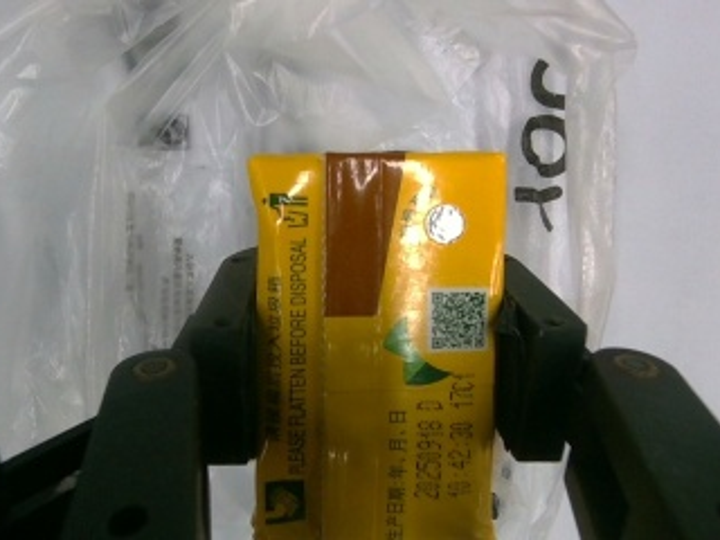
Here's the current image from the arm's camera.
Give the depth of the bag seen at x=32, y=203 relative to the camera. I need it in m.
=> Approx. 0.191 meters.
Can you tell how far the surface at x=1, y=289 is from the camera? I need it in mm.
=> Approx. 194 millimeters.
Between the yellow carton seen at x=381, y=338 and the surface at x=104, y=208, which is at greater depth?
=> The surface at x=104, y=208.
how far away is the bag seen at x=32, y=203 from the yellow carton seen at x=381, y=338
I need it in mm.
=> Approx. 180 millimeters.
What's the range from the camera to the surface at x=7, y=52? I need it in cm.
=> Approx. 14.4 centimeters.
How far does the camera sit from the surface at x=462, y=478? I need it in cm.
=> Approx. 8.2 centimeters.
